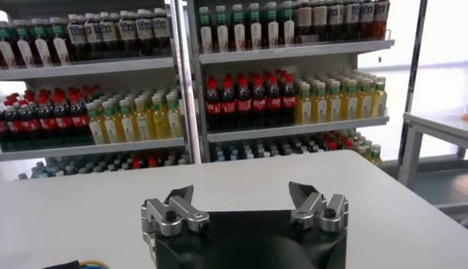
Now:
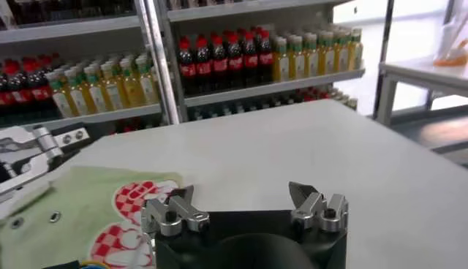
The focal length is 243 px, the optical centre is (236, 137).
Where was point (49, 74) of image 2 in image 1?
[88, 105]
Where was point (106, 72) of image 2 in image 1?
[138, 105]
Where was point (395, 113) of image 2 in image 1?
[423, 160]
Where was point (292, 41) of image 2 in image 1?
[315, 86]
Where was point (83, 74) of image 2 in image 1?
[118, 106]
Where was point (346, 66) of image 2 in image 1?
[370, 113]
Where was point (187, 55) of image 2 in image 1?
[214, 94]
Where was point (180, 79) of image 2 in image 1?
[205, 116]
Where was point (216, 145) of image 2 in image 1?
[233, 191]
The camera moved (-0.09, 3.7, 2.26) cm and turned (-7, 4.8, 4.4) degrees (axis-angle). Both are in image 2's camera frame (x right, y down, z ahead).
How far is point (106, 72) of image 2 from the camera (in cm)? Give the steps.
Match in image 1: (138, 105)
Lens distortion: small
Corrected for the turn = (138, 105) rotated by (7, -4.8, -4.4) degrees = (107, 81)
Parallax in y = 81 − 72 = 9 px, too small to triangulate
Estimated depth ≈ 101.3 cm
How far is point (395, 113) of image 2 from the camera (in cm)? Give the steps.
Match in image 1: (423, 160)
Lens distortion: small
Corrected for the turn = (423, 160) rotated by (7, -4.8, -4.4) degrees = (392, 117)
Parallax in y = 117 − 113 = 4 px, too small to triangulate
Estimated depth ≈ 211.1 cm
